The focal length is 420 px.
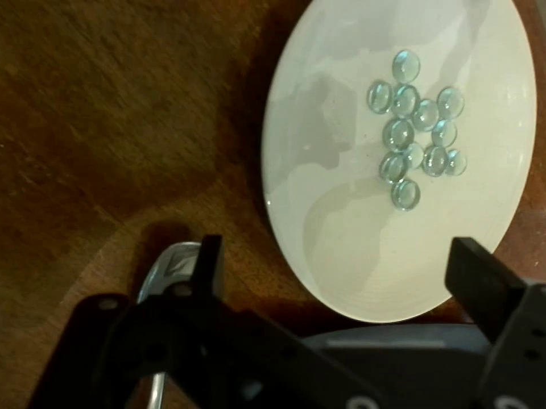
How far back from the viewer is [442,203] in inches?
11.49

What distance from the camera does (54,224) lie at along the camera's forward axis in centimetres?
18.4

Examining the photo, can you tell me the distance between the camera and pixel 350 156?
25.3 cm

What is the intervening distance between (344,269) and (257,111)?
0.356 ft

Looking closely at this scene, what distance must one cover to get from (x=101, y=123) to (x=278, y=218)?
0.094 meters

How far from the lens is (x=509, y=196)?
0.307m

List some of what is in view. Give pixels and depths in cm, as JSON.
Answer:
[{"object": "metal spoon", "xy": [173, 267], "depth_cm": 19.2}]

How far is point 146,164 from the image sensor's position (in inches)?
7.87

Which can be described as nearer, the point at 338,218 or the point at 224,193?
the point at 224,193

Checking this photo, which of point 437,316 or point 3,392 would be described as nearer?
point 3,392

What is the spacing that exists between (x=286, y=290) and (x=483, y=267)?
5.38 inches

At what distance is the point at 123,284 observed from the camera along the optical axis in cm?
20.5

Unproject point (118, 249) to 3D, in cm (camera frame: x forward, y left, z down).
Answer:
(20.0, 7.6, 2.2)

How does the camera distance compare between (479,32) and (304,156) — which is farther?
(479,32)

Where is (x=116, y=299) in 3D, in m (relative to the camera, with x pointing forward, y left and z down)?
(0.108, 0.041, 0.025)

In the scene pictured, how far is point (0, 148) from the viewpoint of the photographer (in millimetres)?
168

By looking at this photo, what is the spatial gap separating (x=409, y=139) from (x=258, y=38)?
0.116 meters

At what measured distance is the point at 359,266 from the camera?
265 millimetres
